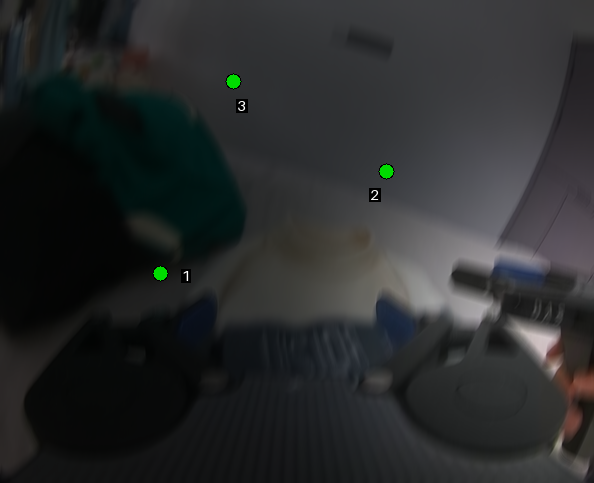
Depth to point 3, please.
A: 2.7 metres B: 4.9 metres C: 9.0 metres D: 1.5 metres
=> D
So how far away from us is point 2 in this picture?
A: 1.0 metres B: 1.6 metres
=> B
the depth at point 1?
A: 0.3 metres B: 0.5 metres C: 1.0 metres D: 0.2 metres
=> A
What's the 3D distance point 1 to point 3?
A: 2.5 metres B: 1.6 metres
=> B
